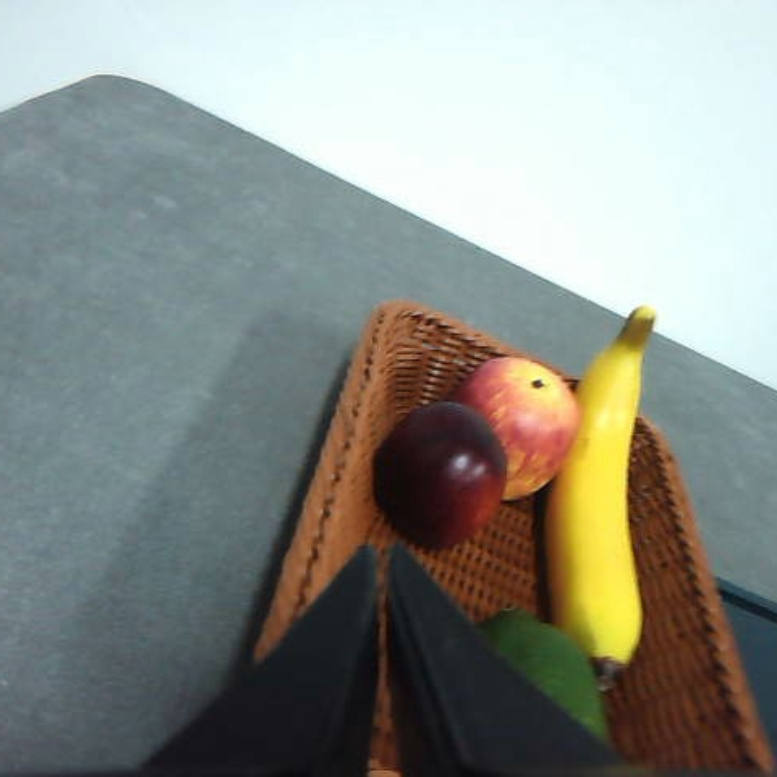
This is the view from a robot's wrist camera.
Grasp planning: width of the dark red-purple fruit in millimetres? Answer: 65 mm.
